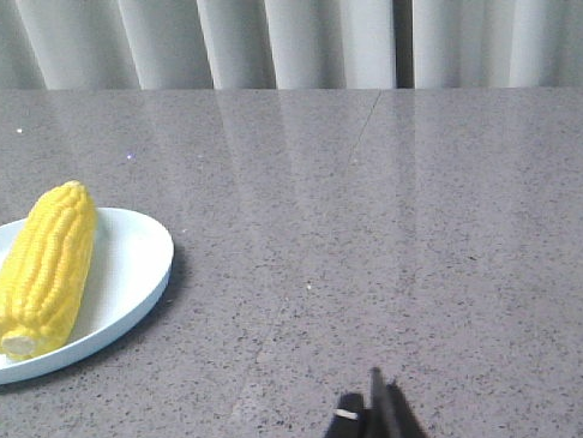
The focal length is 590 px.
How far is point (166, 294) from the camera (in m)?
0.415
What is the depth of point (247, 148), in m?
0.614
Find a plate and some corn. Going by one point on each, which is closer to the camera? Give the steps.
Plate: pixel (128, 275), depth: about 43.0 cm
Corn: pixel (32, 303), depth: about 35.0 cm
Depths: 35.0 < 43.0
Closer to the camera: corn
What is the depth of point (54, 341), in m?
0.352
